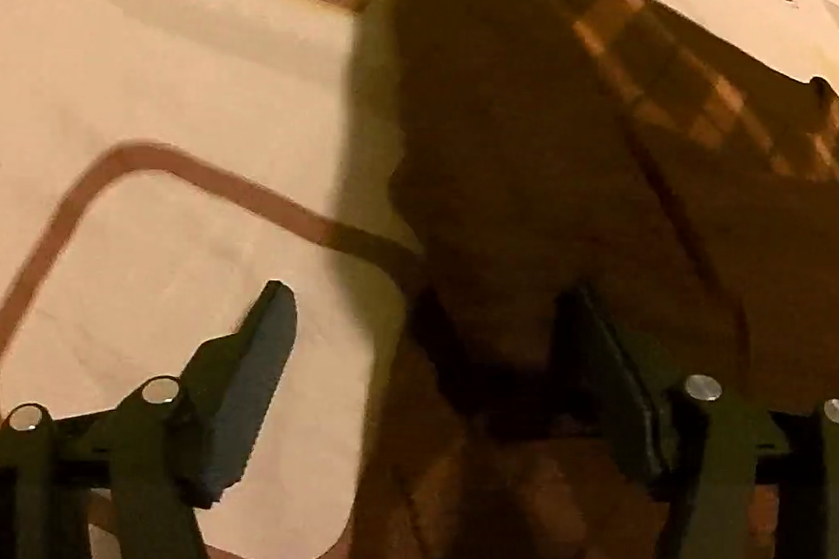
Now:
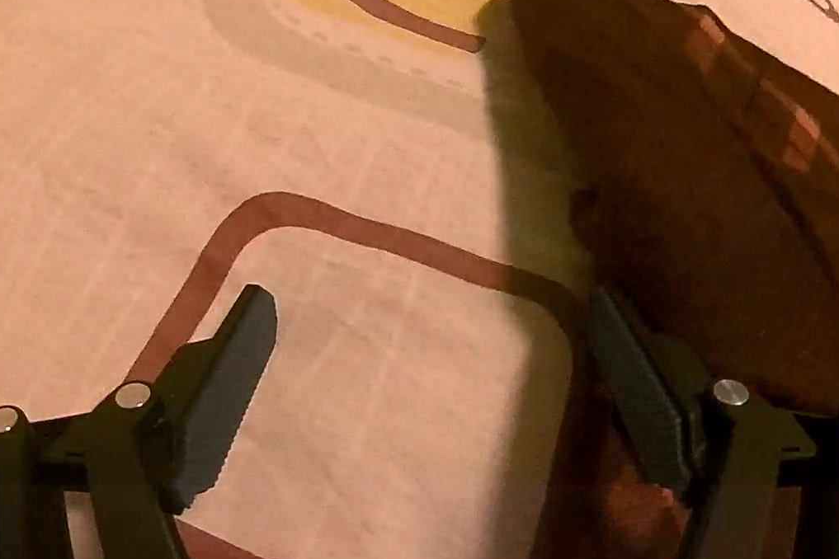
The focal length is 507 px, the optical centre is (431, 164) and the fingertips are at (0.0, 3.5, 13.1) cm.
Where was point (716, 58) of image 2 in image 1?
[629, 24]
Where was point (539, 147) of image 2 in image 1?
[396, 104]
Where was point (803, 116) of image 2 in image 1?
[724, 88]
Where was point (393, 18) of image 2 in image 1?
out of view
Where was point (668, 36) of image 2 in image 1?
out of view
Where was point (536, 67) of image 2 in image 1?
[399, 22]
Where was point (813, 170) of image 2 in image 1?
[726, 144]
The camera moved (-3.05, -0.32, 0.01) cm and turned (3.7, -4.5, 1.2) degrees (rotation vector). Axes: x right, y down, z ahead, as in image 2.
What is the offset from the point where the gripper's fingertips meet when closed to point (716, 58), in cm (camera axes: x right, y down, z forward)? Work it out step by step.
Match in image 1: (629, 24)
Lens distortion: too large to triangulate
Depth by eye ≈ 21.9 cm
Right of the camera ≈ 14.2 cm
Down from the camera ≈ -5.2 cm
From the fingertips = (right, down, depth) - fingertips = (14.2, -5.2, 21.9) - (0.0, 3.5, 13.1) = (14.2, -8.7, 8.8) cm
Between the fingers? no
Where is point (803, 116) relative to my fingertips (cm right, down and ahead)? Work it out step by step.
Match in image 1: (724, 88)
Lens distortion: too large to triangulate
Depth by eye ≈ 21.6 cm
Right of the camera ≈ 19.8 cm
Down from the camera ≈ -2.5 cm
From the fingertips = (right, down, depth) - fingertips = (19.8, -2.5, 21.6) - (0.0, 3.5, 13.1) = (19.8, -6.0, 8.5) cm
Between the fingers? no
